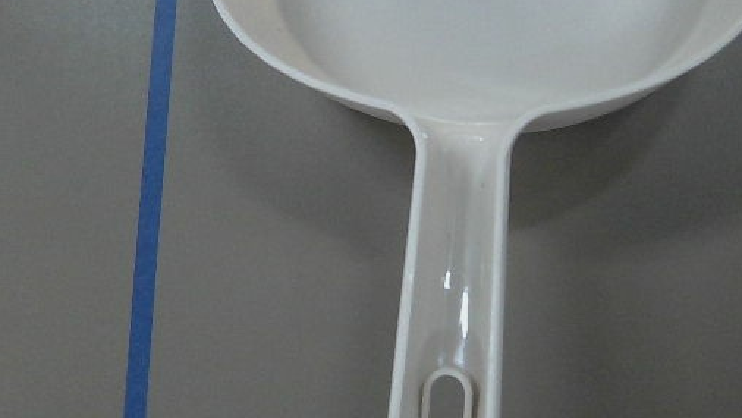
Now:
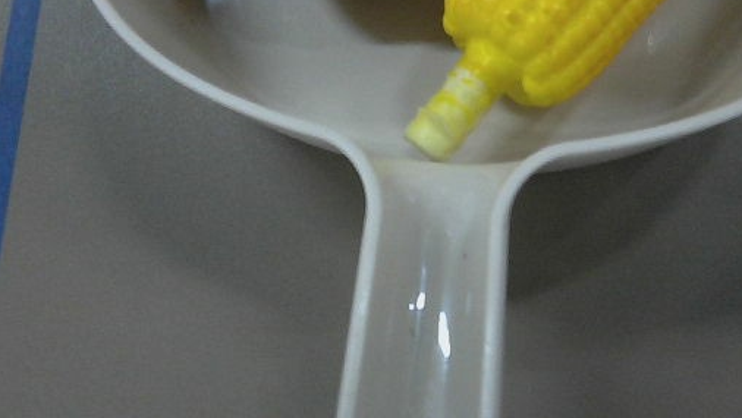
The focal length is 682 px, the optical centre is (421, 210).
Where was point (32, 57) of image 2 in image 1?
[172, 83]
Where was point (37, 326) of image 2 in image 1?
[192, 281]
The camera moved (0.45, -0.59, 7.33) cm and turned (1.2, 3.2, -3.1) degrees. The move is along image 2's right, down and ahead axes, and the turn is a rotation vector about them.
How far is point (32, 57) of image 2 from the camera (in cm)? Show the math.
Match in image 1: (172, 83)
Lens distortion: small
With the camera's turn undone = (172, 83) rotated by (-1.2, -3.2, 3.1) degrees = (136, 81)
Shift in x = 136 - 32 = 104 px
Pixels from centre = 136 - 421 = -285 px
Depth = (focal length * move right - pixels from centre * move ahead) / shift = (682 * 0.45 - (-285) * 7.33) / 104 = (306.9 - (-2089.05)) / 104 = 2395.95 / 104 = 23.0 cm
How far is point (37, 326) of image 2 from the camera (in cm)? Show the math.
Match in image 1: (192, 281)
Lens distortion: small
With the camera's turn undone = (192, 281) rotated by (-1.2, -3.2, 3.1) degrees = (144, 283)
Shift in x = 144 - 37 = 107 px
Pixels from centre = 144 - 421 = -277 px
Depth = (focal length * move right - pixels from centre * move ahead) / shift = (682 * 0.45 - (-277) * 7.33) / 107 = (306.9 - (-2030.41)) / 107 = 2337.31 / 107 = 21.8 cm
